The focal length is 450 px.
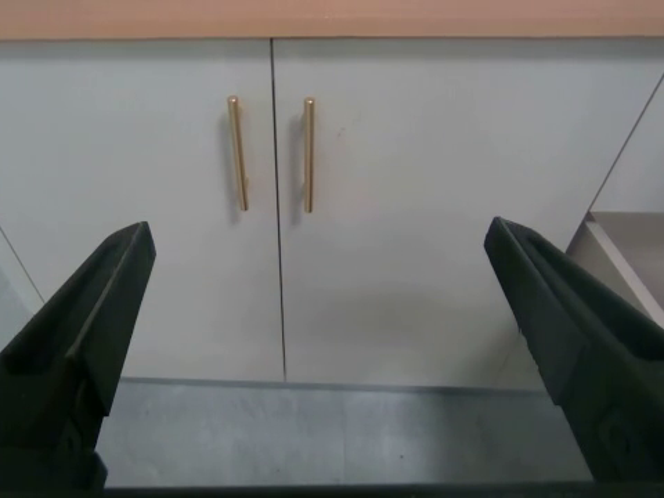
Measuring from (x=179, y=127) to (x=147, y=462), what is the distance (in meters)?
0.689

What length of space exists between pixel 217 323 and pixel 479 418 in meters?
0.604

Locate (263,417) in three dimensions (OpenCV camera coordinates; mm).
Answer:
(-147, 355, 936)

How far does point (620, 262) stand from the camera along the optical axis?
0.604 m

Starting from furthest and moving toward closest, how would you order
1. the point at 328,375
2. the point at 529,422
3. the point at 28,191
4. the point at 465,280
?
the point at 529,422 > the point at 328,375 > the point at 465,280 > the point at 28,191

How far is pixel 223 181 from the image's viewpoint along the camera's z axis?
0.549 m

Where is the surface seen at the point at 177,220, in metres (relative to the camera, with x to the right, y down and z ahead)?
(-0.210, -0.039, 0.590)

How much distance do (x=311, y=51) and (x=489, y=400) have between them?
2.798ft

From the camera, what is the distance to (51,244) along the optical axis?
61.2 cm

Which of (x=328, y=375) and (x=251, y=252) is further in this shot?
(x=328, y=375)

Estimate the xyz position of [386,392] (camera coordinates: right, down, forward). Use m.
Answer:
(0.117, 0.315, 1.003)

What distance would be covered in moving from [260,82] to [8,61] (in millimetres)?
266

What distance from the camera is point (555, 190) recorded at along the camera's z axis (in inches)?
23.03

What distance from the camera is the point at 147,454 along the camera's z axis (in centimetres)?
85.7

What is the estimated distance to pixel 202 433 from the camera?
0.900 metres

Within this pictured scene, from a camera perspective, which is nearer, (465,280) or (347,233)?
(347,233)

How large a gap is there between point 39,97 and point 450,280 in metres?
0.588

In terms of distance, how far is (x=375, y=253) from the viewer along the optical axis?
64.6 centimetres

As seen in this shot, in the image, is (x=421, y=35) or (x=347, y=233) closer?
(x=421, y=35)

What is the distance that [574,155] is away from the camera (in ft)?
1.808

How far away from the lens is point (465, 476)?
876 mm

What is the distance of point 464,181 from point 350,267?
0.650ft

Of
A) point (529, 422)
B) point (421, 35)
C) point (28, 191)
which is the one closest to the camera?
point (421, 35)
